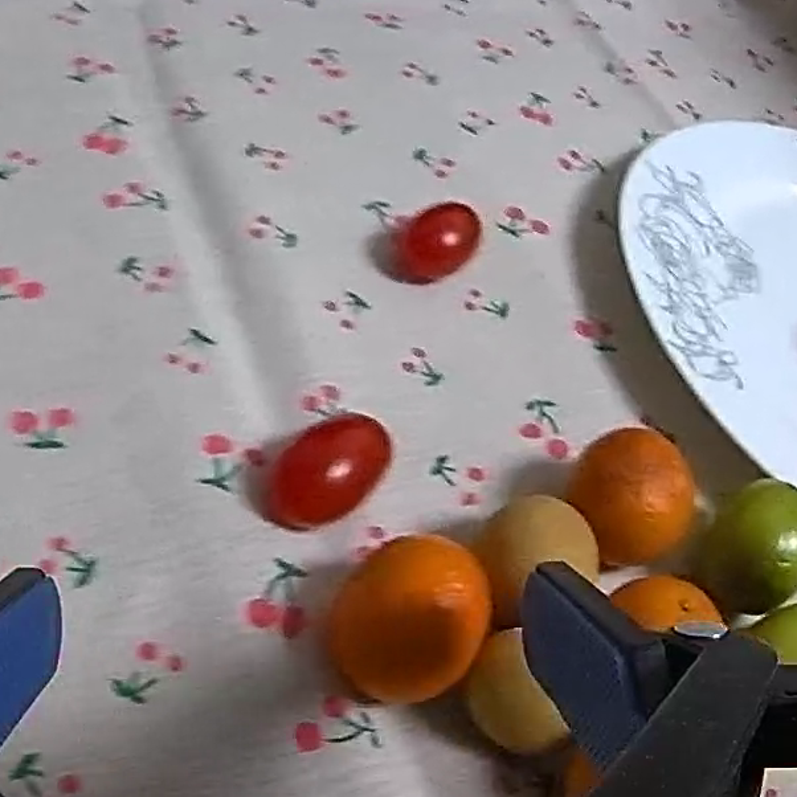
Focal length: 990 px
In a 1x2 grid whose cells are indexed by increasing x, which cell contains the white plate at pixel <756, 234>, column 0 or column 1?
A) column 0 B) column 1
B)

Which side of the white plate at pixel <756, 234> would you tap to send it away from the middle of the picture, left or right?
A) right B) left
B)

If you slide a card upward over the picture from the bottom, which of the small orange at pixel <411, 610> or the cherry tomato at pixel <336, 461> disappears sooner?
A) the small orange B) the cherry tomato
A)

